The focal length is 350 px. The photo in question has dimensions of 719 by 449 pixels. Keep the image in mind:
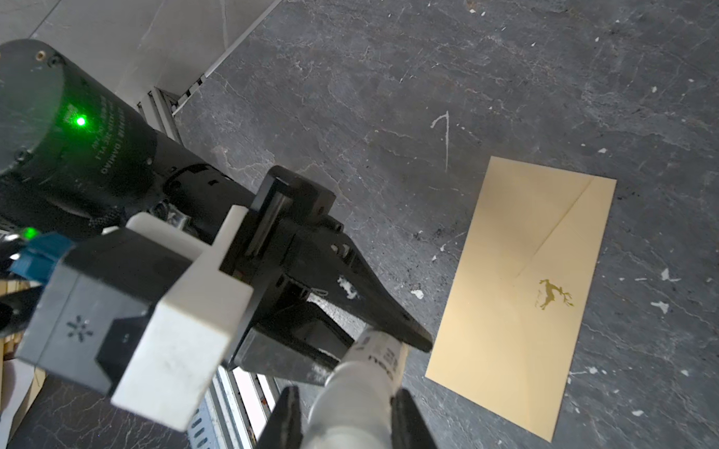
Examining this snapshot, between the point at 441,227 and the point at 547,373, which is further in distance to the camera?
the point at 441,227

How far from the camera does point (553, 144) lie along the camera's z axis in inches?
13.74

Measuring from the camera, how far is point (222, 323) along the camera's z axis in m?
0.091

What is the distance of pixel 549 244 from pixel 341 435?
31.1 centimetres

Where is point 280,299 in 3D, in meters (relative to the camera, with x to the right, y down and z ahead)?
(-0.041, 0.035, 0.178)

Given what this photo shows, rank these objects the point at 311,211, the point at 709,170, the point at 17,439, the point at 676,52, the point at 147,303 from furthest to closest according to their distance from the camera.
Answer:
1. the point at 17,439
2. the point at 676,52
3. the point at 709,170
4. the point at 311,211
5. the point at 147,303

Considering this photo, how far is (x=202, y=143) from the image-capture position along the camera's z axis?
54.6cm

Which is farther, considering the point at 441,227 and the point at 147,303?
the point at 441,227

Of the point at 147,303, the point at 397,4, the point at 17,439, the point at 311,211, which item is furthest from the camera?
the point at 17,439

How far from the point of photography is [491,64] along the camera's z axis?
39.1 cm

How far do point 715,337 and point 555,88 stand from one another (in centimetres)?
23.6

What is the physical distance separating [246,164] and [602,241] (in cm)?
43.2

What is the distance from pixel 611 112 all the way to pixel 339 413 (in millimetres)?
379

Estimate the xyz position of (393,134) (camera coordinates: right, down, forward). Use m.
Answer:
(0.039, -0.104, 0.420)

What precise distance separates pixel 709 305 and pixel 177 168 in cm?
39.4

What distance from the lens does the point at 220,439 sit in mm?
410

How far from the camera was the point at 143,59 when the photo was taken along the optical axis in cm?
58.3

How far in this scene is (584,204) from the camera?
32.7cm

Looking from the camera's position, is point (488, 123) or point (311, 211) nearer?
point (311, 211)

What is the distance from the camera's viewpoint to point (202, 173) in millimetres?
193

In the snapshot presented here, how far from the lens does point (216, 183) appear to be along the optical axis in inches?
7.56

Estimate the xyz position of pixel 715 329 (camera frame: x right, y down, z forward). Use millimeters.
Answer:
(271, 74, 280)

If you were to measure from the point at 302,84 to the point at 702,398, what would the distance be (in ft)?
1.670
